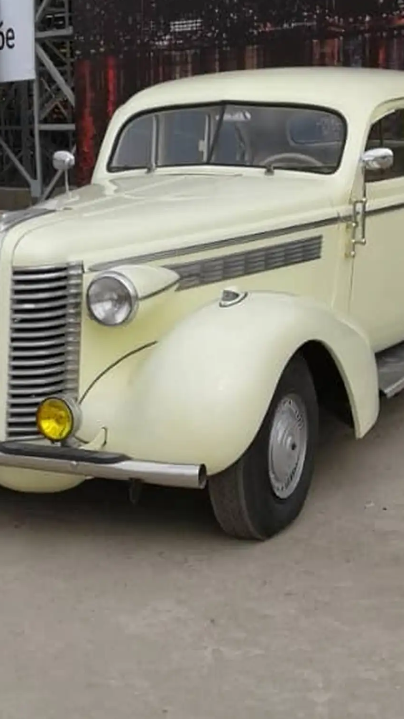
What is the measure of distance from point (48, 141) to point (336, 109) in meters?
11.6

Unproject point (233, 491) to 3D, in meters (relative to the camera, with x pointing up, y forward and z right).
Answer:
(-0.44, 4.03, 0.10)

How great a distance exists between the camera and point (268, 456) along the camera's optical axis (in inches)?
161

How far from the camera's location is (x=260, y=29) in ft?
42.0

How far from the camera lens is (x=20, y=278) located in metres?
4.05

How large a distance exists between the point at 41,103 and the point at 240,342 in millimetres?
12207

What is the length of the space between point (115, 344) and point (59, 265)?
1.07 feet

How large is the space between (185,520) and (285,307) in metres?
0.87

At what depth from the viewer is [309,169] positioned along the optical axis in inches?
205

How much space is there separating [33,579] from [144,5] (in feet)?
36.6

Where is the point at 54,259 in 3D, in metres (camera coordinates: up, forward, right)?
(0.34, 4.05, -0.50)

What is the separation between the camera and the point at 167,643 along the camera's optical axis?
11.2ft

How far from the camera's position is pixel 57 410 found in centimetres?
398

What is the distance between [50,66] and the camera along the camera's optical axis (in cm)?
1483

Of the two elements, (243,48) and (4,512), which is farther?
(243,48)

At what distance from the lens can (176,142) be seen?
5.57 m

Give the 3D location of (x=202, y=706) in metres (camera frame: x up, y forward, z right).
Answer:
(-0.88, 3.06, 0.00)

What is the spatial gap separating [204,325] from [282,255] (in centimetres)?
80

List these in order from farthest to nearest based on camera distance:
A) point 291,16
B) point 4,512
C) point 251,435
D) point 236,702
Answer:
point 291,16, point 4,512, point 251,435, point 236,702

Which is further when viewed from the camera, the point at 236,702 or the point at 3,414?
the point at 3,414

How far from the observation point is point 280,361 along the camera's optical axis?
13.2ft

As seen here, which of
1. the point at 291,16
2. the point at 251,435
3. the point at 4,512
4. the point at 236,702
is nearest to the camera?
the point at 236,702

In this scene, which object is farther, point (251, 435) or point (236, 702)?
point (251, 435)
